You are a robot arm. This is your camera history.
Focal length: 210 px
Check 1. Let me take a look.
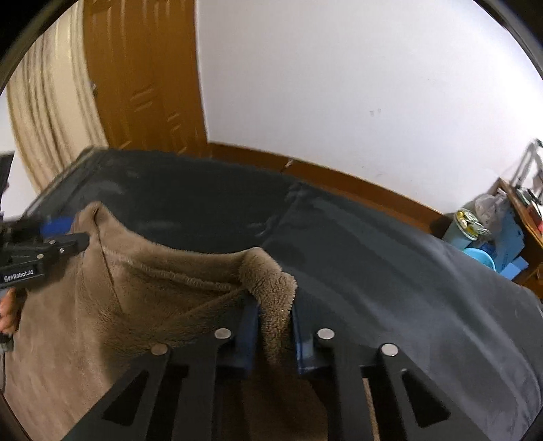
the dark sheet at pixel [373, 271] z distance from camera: 14.2cm.
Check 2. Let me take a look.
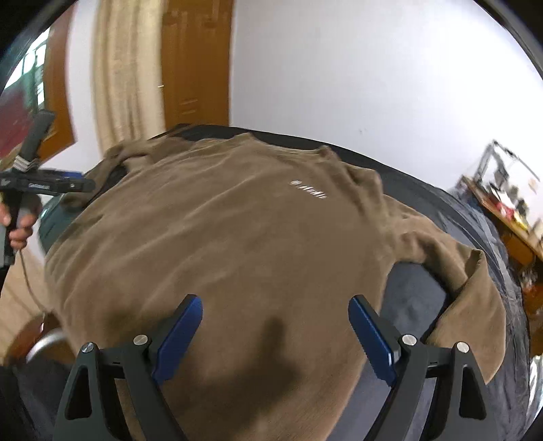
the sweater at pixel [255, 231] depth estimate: 25.4cm.
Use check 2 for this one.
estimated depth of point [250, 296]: 19.2cm.
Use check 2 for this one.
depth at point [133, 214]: 25.6cm.
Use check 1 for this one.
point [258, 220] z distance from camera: 17.5cm.
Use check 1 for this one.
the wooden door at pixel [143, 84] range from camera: 79.2cm.
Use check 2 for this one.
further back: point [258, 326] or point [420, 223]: Point [420, 223].
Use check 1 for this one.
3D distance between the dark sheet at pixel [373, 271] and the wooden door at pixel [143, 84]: 139.2cm.
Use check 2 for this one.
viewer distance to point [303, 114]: 147.4cm.
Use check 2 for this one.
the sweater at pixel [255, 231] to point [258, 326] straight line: 11.9cm.
